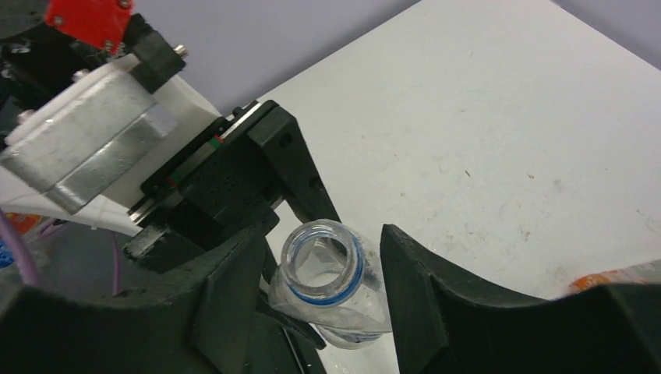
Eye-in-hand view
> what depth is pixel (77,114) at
around 9.4 cm
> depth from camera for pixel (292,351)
around 50.0 cm
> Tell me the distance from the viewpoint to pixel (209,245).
around 17.2 cm
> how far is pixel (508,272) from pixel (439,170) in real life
around 18.7 cm
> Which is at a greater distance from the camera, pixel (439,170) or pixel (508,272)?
pixel (439,170)
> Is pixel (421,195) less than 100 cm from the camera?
yes
